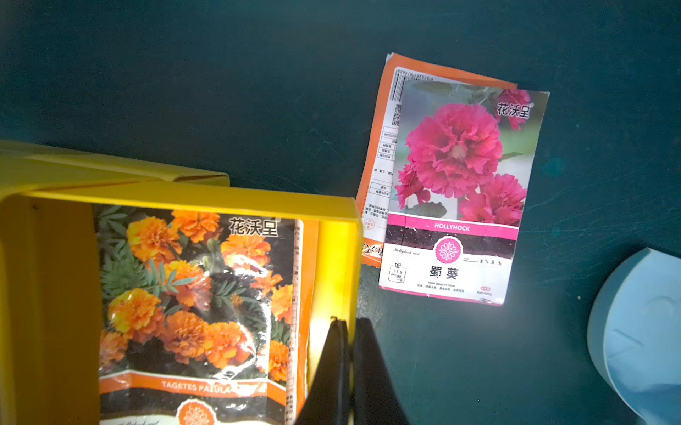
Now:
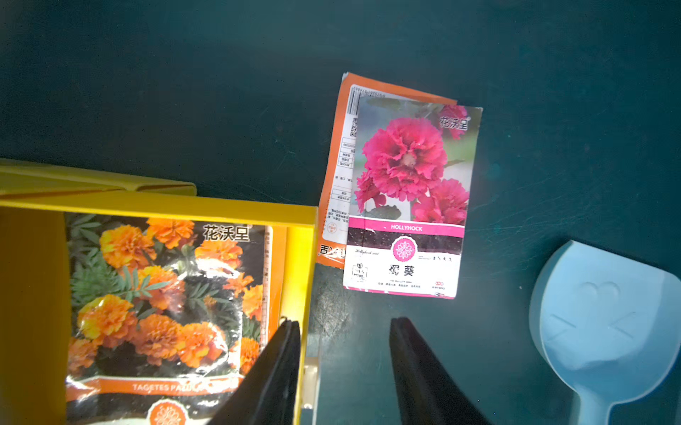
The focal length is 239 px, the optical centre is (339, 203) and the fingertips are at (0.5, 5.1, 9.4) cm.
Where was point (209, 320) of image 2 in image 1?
[236, 319]
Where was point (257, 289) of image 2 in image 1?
[287, 289]
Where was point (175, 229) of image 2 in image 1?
[200, 222]
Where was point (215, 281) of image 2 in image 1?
[242, 279]
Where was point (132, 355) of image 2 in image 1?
[160, 352]
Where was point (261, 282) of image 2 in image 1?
[290, 281]
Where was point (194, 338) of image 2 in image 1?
[221, 338]
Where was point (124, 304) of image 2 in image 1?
[151, 298]
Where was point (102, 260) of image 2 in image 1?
[129, 252]
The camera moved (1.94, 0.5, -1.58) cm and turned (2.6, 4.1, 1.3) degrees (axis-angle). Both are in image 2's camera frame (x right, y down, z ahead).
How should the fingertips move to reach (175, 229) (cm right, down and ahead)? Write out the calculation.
Same point in image 1: (200, 222)
Lens distortion: small
Without the rotation = (200, 222) rotated by (-2.6, -4.1, -1.3) degrees = (176, 238)
Parallax in y = 238 - 229 = 9 px, too small to triangulate
Depth by eye: about 14.1 cm
Right of the camera = (x - centre x) * depth / focal length = (175 - 339) * 14.1 / 239 = -9.7 cm
Down from the camera = (y - centre y) * depth / focal length = (229 - 203) * 14.1 / 239 = 1.5 cm
Offset = (right, down, depth) - fingertips = (-9.7, 1.5, 14.1) - (0.5, 5.1, 9.4) = (-10.2, -3.6, 4.7) cm
Between the fingers? no
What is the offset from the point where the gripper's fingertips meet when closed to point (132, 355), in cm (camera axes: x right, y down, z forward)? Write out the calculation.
Same point in image 1: (160, 352)
Lens distortion: small
Without the rotation = (160, 352) rotated by (-2.6, -4.1, -1.3) degrees = (129, 382)
Parallax in y = 382 - 355 = 27 px
Pixels from centre = 382 - 203 = 179 px
Depth = (focal length * move down - pixels from centre * move ahead) / parallax = (239 * 0.5 - 179 * (-1.58)) / 27 = (119.5 - (-282.82)) / 27 = 402.32 / 27 = 14.9 cm
Right of the camera: about -12.9 cm
Down from the camera: about 8.9 cm
Offset = (right, down, depth) - fingertips = (-12.9, 8.9, 14.9) - (0.5, 5.1, 9.4) = (-13.4, 3.8, 5.5) cm
Between the fingers? no
